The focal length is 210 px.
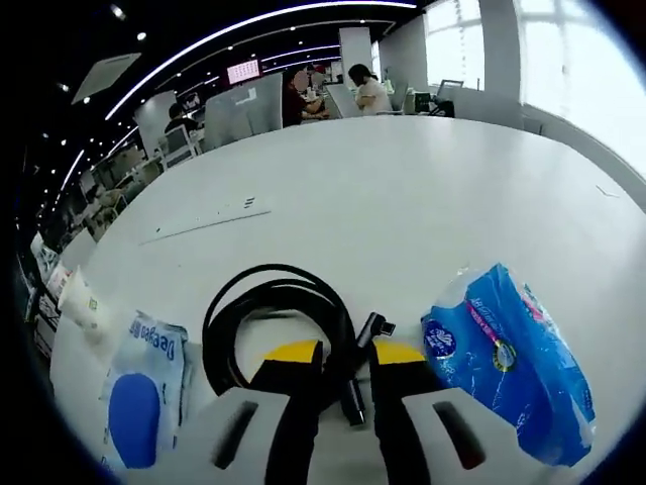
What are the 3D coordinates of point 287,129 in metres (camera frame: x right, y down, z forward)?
(-0.199, -0.431, 0.685)

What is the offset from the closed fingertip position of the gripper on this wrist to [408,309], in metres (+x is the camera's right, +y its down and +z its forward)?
(0.036, -0.011, 0.014)

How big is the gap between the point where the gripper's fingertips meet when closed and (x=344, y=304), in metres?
0.029

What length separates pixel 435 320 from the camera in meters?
0.108

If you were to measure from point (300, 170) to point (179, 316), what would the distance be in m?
0.291

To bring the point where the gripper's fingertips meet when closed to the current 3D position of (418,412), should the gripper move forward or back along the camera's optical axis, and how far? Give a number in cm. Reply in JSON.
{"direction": "back", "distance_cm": 7.8}

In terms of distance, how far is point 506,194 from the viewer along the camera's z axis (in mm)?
237

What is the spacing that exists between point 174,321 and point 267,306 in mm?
108

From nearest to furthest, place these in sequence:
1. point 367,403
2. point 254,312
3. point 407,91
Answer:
point 367,403 → point 254,312 → point 407,91

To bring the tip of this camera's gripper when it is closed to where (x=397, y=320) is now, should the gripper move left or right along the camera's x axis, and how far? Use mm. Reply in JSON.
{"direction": "right", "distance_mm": 27}

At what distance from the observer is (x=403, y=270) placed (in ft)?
0.553

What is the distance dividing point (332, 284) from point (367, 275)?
0.096 ft

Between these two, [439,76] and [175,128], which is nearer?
[175,128]

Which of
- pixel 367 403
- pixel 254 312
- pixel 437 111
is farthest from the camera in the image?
pixel 437 111

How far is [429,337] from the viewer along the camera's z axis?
102 mm

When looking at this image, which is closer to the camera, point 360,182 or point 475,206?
point 475,206

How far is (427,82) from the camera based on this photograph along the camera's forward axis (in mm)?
2697

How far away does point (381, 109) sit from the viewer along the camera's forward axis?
6.097 ft

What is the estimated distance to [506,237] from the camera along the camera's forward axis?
0.178 m

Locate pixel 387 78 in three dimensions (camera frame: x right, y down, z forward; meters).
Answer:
(0.990, -3.621, 3.453)

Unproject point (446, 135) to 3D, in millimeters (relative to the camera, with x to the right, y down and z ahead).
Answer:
(278, -292, 458)

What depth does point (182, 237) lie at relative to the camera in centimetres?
24.9

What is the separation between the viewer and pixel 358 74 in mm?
1726

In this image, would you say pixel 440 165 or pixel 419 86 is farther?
pixel 419 86

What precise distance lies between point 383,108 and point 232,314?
234.8 centimetres

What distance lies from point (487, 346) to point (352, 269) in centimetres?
11.9

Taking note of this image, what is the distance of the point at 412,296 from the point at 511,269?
10.5cm
